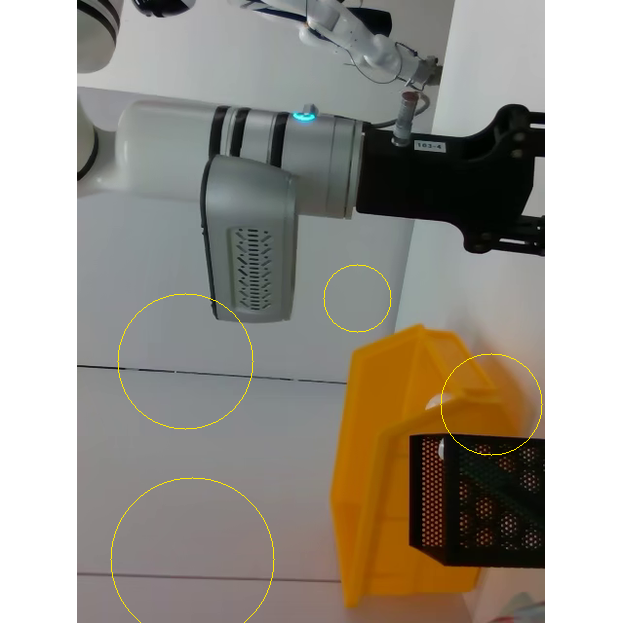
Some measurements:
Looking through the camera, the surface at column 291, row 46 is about 241.3 cm away.
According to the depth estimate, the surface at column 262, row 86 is 245.1 cm from the camera.
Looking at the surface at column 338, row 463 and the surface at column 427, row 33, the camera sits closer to the surface at column 338, row 463.
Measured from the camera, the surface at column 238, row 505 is 68.3 cm away.
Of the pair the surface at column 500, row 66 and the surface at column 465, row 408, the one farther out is the surface at column 500, row 66.
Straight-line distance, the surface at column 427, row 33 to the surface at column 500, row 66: 212.4 cm.
